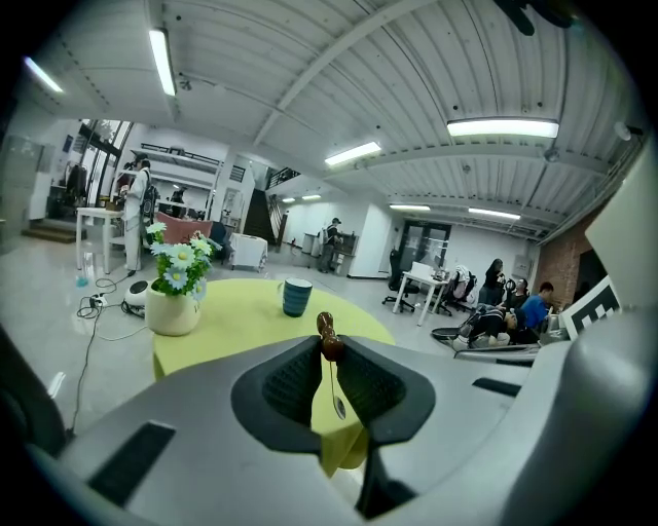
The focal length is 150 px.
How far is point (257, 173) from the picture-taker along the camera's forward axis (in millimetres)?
5157

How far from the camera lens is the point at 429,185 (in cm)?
349.4

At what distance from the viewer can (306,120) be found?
234.0cm

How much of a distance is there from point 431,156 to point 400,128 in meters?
0.732

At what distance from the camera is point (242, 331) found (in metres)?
0.295

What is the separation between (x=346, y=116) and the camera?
2065 mm

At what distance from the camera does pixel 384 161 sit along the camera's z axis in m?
2.905

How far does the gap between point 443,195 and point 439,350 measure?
4.114 metres

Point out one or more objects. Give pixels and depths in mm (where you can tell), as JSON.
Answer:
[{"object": "spoon", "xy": [327, 342]}, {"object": "dark teal cup", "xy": [296, 297], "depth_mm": 408}]

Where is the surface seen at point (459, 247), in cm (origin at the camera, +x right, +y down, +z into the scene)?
(450.0, -48.8, 440.0)

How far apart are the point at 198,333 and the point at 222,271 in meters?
3.052

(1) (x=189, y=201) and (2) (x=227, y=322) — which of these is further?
(1) (x=189, y=201)

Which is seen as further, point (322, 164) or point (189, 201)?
point (322, 164)

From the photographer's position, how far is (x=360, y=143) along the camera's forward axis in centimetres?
273.6

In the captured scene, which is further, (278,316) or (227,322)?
(278,316)

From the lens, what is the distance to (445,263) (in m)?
4.666

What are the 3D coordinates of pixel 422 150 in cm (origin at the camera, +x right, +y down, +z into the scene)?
(175.7, -206.3, 227.4)

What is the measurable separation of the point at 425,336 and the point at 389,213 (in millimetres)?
4433
